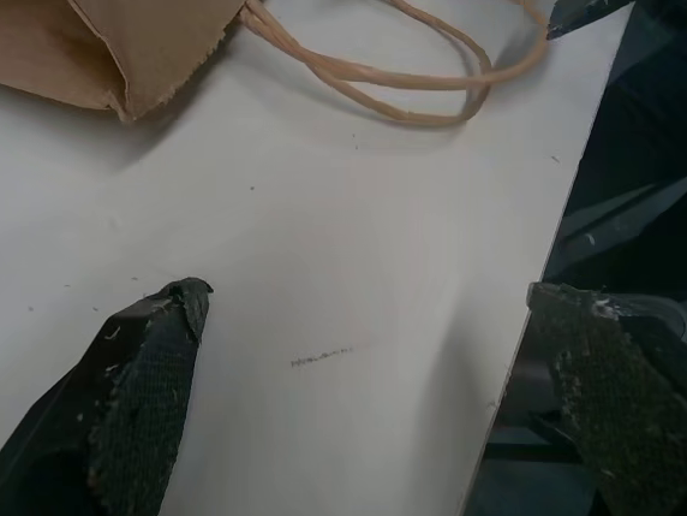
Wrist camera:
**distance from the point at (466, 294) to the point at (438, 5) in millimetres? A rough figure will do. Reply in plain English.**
The actual distance between the point at (466, 294) and the point at (438, 5) is close to 151 millimeters.

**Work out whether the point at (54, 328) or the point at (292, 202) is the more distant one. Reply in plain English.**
Comparing the point at (54, 328) with the point at (292, 202), the object at greater depth is the point at (292, 202).

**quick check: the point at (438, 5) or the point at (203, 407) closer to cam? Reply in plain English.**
From the camera's viewpoint, the closer of the point at (438, 5) and the point at (203, 407) is the point at (203, 407).

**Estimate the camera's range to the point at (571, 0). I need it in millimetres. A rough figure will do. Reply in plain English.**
The depth of the point at (571, 0) is 164 millimeters.

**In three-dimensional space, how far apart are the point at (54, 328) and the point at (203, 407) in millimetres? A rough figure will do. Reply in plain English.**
The straight-line distance between the point at (54, 328) and the point at (203, 407) is 33 millimeters.

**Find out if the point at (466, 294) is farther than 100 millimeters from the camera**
yes

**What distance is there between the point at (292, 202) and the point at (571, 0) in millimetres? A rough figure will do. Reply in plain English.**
The real-world distance between the point at (292, 202) and the point at (571, 0) is approximately 123 millimeters.

